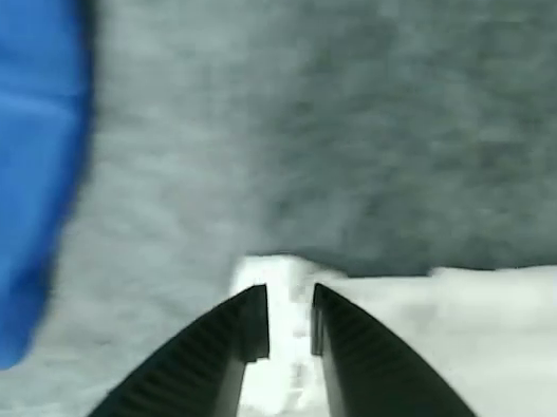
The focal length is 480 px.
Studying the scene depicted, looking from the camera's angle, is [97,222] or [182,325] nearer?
[97,222]

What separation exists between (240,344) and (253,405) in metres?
0.05

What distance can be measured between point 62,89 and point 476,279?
112 millimetres

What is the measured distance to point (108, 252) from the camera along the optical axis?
0.454 feet

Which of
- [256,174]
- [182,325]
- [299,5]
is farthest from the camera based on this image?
[182,325]

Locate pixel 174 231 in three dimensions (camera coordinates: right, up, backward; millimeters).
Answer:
(-29, -6, -133)

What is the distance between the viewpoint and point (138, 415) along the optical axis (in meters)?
0.09

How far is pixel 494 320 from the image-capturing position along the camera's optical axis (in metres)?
0.13

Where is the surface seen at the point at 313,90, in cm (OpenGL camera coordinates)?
(0.8, 2.7, -11.1)

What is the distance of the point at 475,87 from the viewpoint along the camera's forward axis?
0.11 meters

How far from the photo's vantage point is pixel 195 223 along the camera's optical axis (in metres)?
0.13

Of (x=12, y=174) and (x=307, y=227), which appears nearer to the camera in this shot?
(x=12, y=174)

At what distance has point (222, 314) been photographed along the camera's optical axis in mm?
119

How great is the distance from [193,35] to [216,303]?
7.9 centimetres

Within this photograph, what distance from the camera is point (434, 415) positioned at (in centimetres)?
8.2

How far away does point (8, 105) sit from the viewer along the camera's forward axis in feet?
0.34
